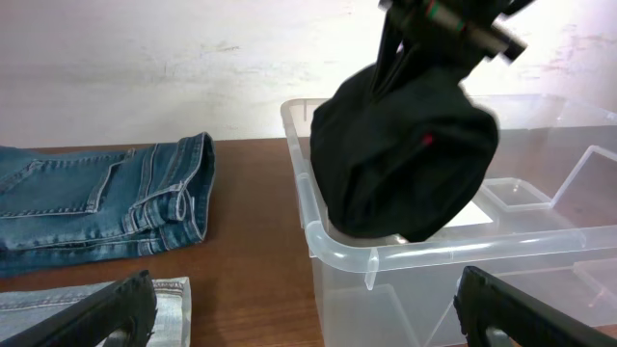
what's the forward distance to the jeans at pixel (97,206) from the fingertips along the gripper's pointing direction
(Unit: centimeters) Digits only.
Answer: 22.1
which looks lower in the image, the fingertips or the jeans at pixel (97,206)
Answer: the fingertips
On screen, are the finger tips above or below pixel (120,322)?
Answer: above
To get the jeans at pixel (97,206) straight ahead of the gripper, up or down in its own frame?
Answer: down
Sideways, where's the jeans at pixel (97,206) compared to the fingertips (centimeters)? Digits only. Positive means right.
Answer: -23.5
